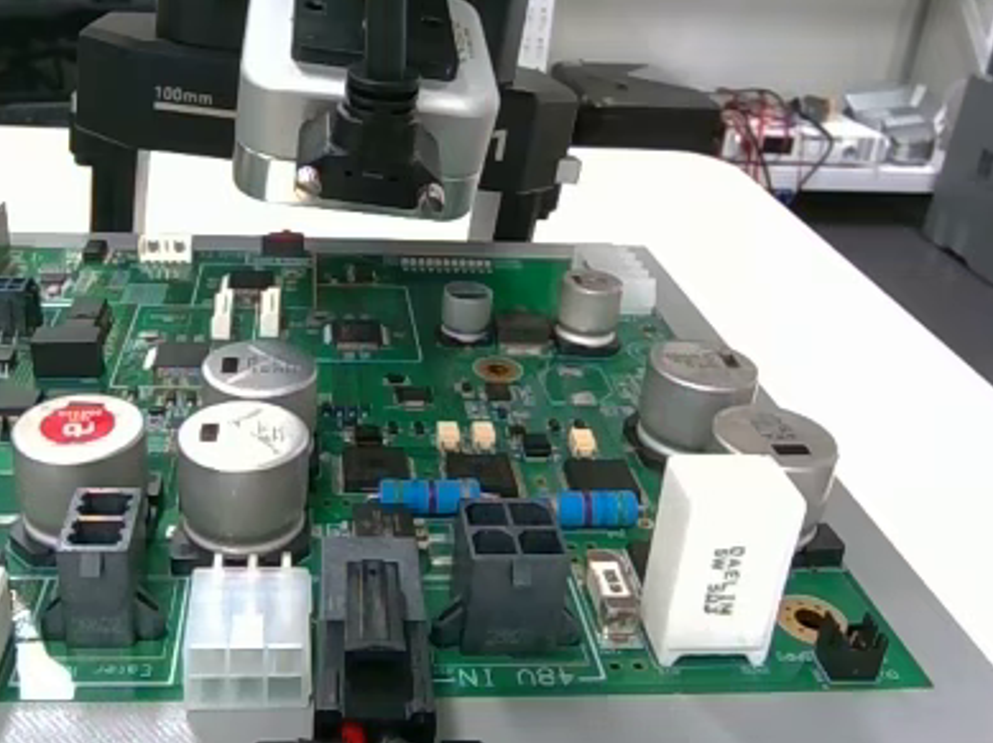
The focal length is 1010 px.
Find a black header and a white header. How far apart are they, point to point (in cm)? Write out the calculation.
Black header: at (514, 575), depth ≈ 11.7 cm
White header: at (251, 631), depth ≈ 11.1 cm
Gap in the image plane ≈ 3.0 cm
Depth gap = 11.7 - 11.1 = 0.6 cm
Total distance = sqrt(gap in the image plane^2 + depth gap^2) = sqrt(3.0^2 + 0.6^2) = 3.1 cm
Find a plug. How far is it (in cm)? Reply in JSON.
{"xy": [373, 611], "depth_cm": 11.2}
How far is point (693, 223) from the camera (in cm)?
71.2
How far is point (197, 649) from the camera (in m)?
0.109
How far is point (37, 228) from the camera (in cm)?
63.5
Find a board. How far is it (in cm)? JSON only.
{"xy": [427, 402], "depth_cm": 17.5}
